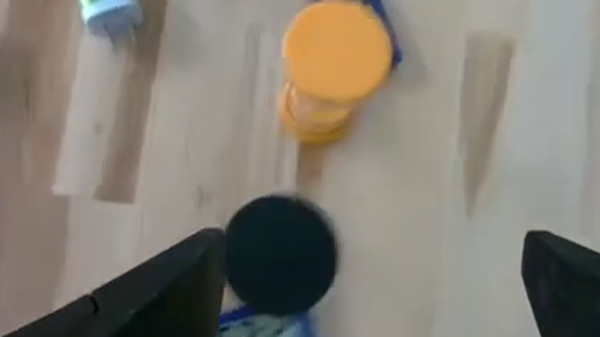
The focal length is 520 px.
Query: In terms of distance from the camera, does the spot at (491, 10) exceed the orange-topped hourglass @ (334, 51)? (Y/N)
Result: Y
Query: How much distance separates the camera from the spot at (158, 149), in cm? Leave out the unit.
Result: 29.9
Query: Is the spot at (566, 269) more in the foreground than the black-topped hourglass @ (282, 249)? (Y/N)
Result: Y
Query: camera to the spot at (356, 65) longer than camera to the spot at (471, 63)? (Y/N)
Result: N
Query: From this vantage point, how far off is the spot at (449, 315), in cm? Leave out the unit.
Result: 29.7
Query: What distance is the spot at (150, 176) from the camera at, in cm? Leave out the unit.
Result: 29.6
